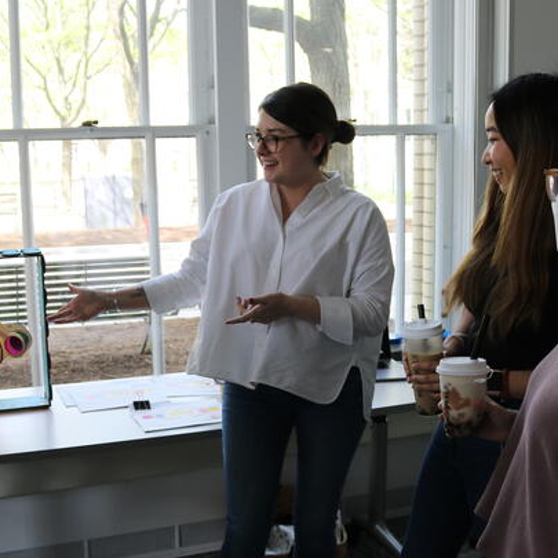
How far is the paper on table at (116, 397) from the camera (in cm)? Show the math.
Edges: (68, 404), (161, 391)
Physical size ≈ 29.2 cm
Size in pixels = √((161 - 68)² + (404 - 391)²) = 94 px
Focal length ≈ 810 px
Distance from the camera = focal length × physical size / size in pixels = 810 × 29.2 / 94 = 251.6 cm
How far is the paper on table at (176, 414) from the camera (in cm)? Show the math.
Edges: (133, 419), (221, 408)
Physical size ≈ 25.5 cm
Size in pixels = √((221 - 133)² + (419 - 408)²) = 89 px
Distance from the camera = focal length × physical size / size in pixels = 810 × 25.5 / 89 = 232.1 cm
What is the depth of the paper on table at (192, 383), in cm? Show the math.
Edges: (158, 386), (219, 384)
Physical size ≈ 19.9 cm
Size in pixels = √((219 - 158)² + (386 - 384)²) = 61 px
Distance from the camera = focal length × physical size / size in pixels = 810 × 19.9 / 61 = 264.2 cm
